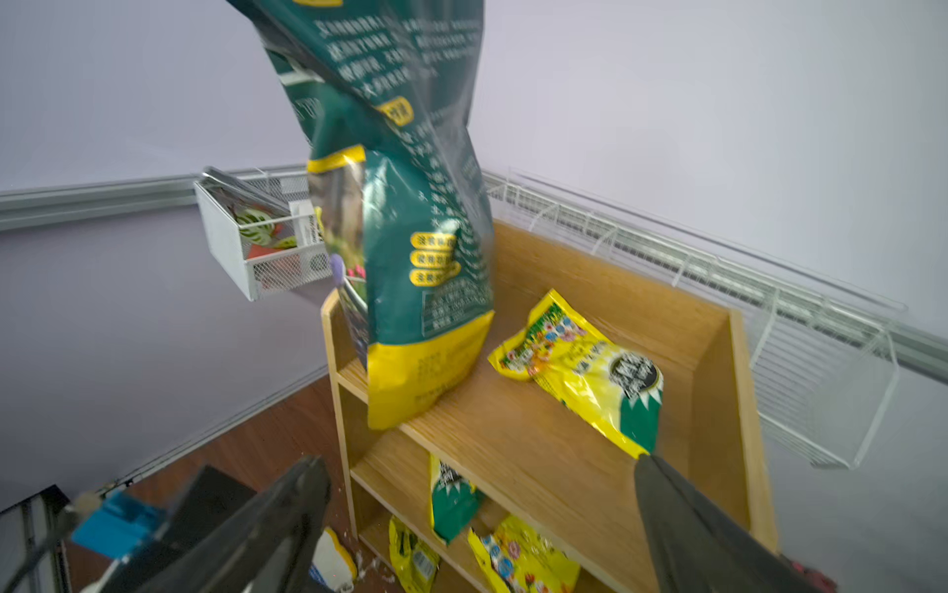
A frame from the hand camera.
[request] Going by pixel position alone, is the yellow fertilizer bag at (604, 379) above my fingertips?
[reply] yes
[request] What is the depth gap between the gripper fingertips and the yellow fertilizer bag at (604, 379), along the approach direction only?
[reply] about 167 mm
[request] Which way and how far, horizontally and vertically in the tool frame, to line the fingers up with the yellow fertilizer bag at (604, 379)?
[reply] 111 mm to the right, 108 mm down
